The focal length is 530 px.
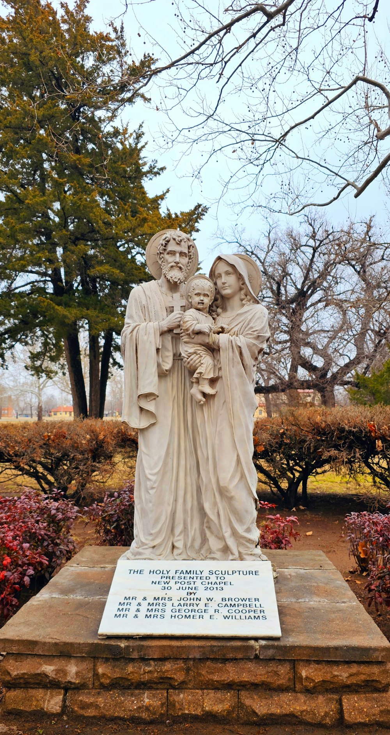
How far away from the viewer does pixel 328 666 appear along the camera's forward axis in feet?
8.78

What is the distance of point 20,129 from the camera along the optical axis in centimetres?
1493

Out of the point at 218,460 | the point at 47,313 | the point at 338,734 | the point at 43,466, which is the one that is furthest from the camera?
the point at 47,313

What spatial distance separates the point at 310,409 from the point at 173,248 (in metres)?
5.78

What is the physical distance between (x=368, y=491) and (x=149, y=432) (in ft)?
22.0

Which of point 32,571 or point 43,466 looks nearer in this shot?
point 32,571

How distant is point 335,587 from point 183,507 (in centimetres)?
111

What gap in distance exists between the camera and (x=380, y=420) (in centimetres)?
739

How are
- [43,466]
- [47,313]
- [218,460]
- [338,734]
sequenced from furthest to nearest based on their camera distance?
[47,313], [43,466], [218,460], [338,734]

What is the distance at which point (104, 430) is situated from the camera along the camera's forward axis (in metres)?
7.77

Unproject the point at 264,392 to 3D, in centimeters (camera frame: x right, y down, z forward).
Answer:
(234, 83, 1780)

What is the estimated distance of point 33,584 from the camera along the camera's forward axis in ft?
15.5

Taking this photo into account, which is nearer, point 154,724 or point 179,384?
point 154,724

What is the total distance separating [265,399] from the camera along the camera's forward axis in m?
20.7

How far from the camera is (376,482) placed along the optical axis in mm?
8383

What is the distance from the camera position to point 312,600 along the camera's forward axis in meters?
3.23

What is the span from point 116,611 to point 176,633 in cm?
36

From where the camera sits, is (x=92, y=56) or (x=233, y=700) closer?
(x=233, y=700)

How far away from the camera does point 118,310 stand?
15195 millimetres

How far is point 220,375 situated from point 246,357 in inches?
8.5

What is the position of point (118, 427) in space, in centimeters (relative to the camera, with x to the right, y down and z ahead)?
(-116, 90, 798)

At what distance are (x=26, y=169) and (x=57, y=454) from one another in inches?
421

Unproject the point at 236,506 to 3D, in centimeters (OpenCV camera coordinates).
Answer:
(27, 90, 342)
